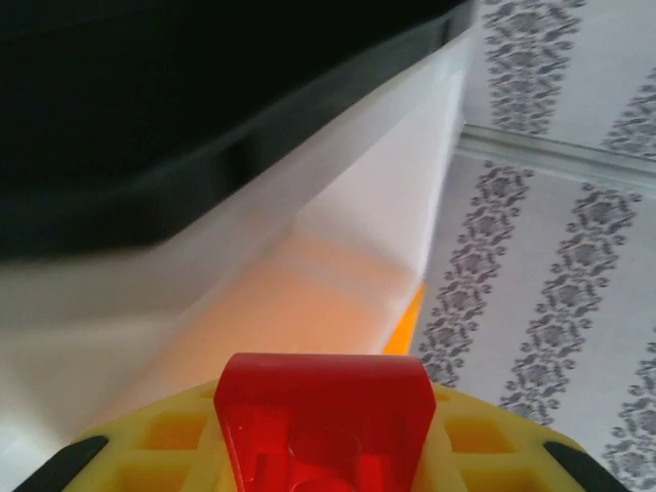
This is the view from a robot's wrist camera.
Operator: Need the closer of the point at (628, 51) and the point at (251, 441) to the camera.
A: the point at (251, 441) B: the point at (628, 51)
Robot: A
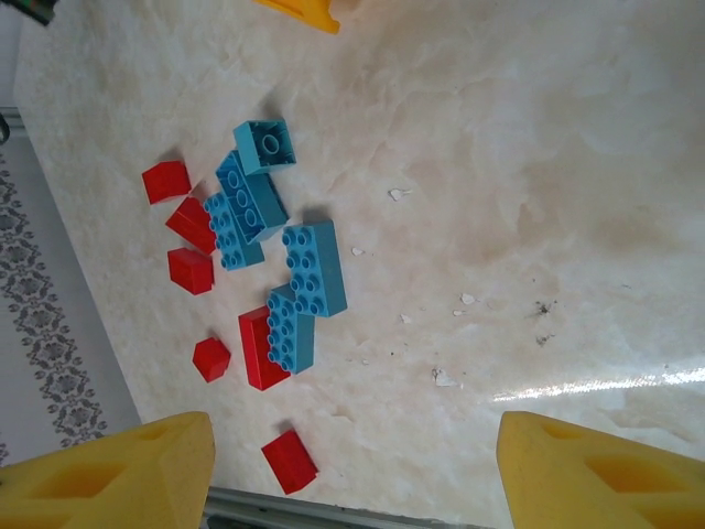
Operator: Need the closer of the point at (259, 454) and the point at (636, 155) to the camera.
A: the point at (636, 155) B: the point at (259, 454)
Robot: A
